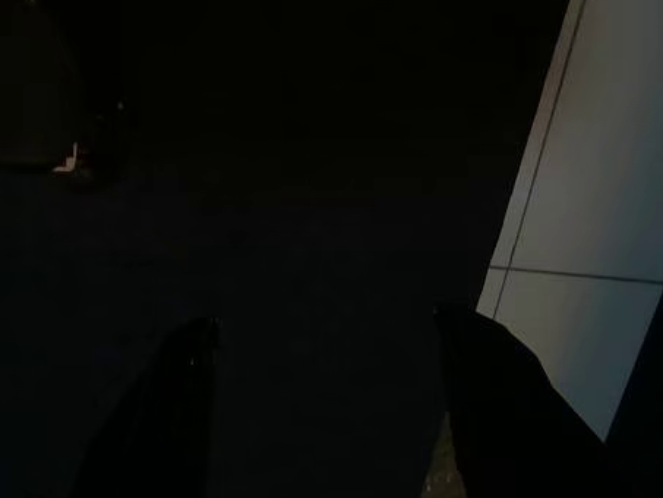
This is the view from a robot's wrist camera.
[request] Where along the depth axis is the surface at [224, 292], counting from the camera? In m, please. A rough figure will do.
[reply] 0.66 m
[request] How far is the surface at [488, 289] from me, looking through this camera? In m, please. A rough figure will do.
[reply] 0.75 m
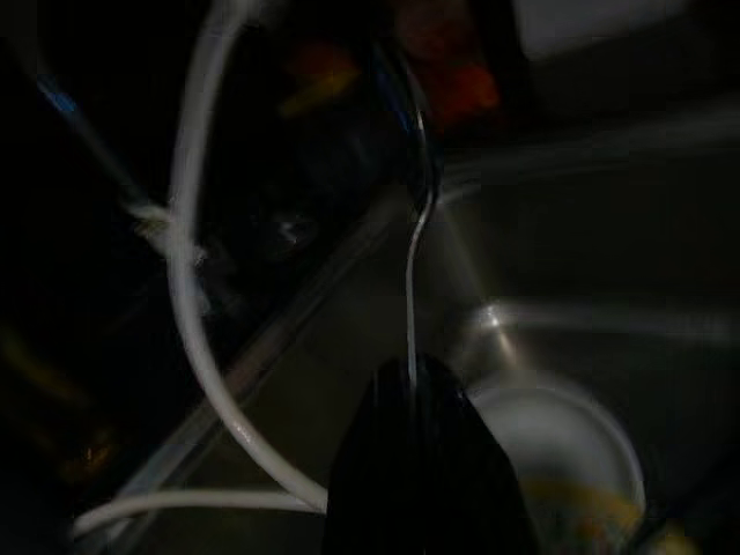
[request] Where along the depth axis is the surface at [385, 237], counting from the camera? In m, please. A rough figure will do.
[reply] 0.47 m
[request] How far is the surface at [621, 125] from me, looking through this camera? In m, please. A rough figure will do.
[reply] 0.42 m
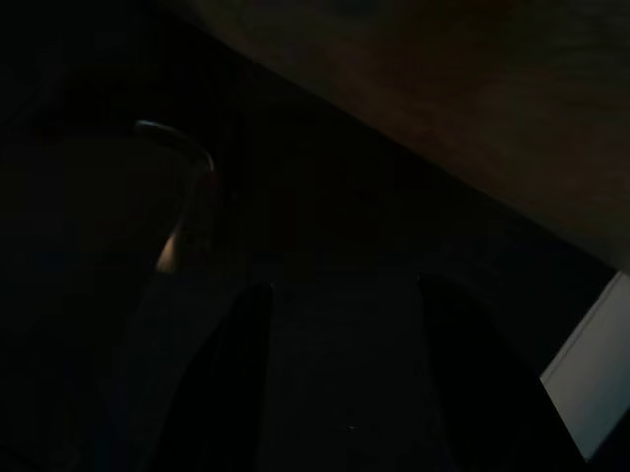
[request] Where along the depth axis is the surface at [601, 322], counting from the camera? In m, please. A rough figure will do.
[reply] 0.77 m
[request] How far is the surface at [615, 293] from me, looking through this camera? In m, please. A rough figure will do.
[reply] 0.75 m
